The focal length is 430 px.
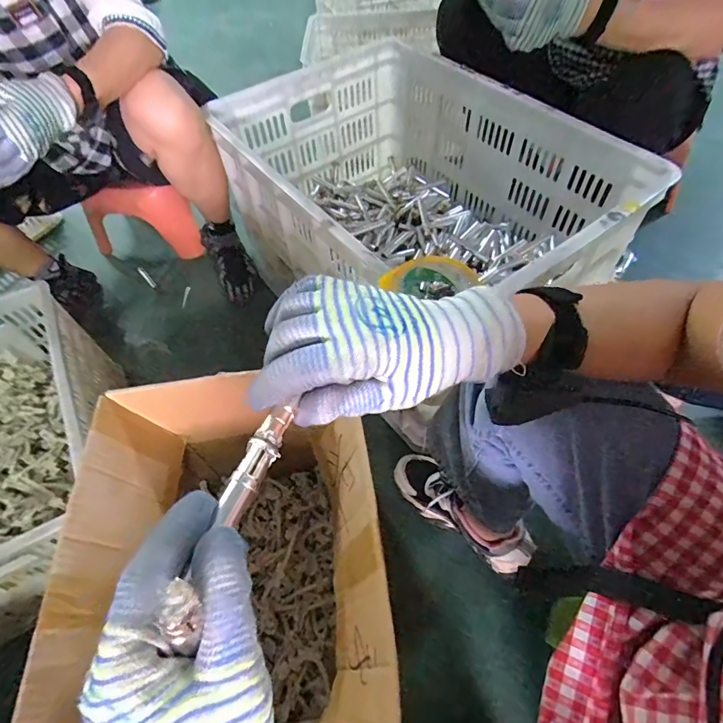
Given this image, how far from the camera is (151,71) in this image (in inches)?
26.74

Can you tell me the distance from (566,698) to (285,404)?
0.333 m

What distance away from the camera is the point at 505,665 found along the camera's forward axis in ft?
2.100

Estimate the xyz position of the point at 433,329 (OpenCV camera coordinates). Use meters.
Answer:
(0.043, -0.019, 0.261)

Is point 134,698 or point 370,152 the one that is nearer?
point 134,698

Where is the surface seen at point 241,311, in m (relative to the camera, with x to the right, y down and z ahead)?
(-0.293, -0.123, 1.063)

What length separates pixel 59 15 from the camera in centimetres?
69.5

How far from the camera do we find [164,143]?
0.709 m

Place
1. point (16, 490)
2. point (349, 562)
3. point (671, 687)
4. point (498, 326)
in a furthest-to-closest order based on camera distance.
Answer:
point (16, 490), point (349, 562), point (671, 687), point (498, 326)

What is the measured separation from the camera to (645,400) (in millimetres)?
358

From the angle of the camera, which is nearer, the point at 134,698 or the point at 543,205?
the point at 134,698

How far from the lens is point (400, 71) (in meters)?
0.920

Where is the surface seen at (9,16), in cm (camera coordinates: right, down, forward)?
(-52.9, -51.9, 65.5)

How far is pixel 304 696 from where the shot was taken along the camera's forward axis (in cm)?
55.2

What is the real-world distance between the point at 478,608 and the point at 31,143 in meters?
0.907

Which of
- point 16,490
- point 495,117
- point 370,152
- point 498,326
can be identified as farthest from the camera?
point 370,152

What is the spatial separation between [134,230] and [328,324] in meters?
1.047

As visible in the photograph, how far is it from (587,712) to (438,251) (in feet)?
2.388

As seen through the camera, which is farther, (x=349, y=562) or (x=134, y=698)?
(x=349, y=562)

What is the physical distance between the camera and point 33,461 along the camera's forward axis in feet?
2.312

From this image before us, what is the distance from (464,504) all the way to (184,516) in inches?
20.38

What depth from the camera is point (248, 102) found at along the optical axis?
807 mm

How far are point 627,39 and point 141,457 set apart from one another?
86.2 cm
